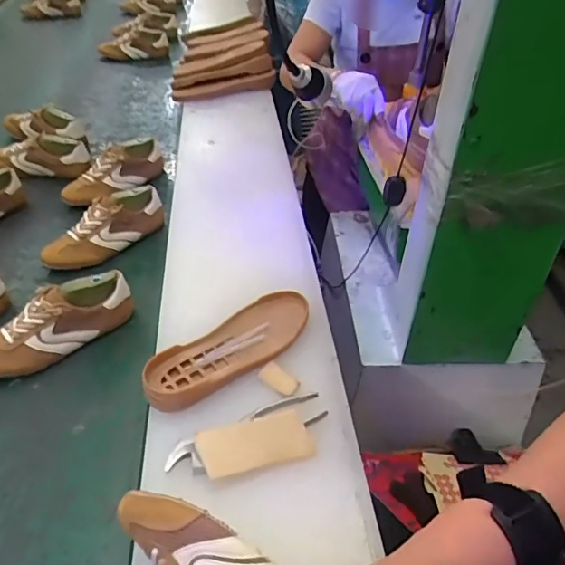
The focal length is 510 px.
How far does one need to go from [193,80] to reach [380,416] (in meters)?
1.058

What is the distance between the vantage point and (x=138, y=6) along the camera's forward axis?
2387mm

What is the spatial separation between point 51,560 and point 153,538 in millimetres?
174

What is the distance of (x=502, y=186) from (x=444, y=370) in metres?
0.351

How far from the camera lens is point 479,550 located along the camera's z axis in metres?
0.273

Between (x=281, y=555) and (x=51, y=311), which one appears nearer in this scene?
(x=281, y=555)

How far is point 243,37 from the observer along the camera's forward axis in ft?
5.085

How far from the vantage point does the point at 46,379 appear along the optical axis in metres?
0.729

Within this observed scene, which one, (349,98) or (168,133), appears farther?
(168,133)

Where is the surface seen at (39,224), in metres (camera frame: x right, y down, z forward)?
(-0.485, -0.117, 1.012)

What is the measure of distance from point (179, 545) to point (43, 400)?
359 mm

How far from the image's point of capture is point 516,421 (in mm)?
923

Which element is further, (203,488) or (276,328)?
(276,328)

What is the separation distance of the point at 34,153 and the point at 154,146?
10.29 inches

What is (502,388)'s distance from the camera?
0.877 metres

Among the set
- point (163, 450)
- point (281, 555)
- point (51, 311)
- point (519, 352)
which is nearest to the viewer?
point (281, 555)

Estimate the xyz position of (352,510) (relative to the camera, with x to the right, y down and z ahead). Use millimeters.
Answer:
(75, 242, 545)

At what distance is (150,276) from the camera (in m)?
0.914

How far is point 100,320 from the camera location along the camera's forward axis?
76.7 centimetres

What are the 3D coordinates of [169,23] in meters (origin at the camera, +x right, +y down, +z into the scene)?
(-0.450, -1.035, 2.030)

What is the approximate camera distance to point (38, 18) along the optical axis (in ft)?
7.323

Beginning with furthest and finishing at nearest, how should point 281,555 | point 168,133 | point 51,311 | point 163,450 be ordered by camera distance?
1. point 168,133
2. point 51,311
3. point 163,450
4. point 281,555

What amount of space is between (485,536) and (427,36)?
1.175 metres
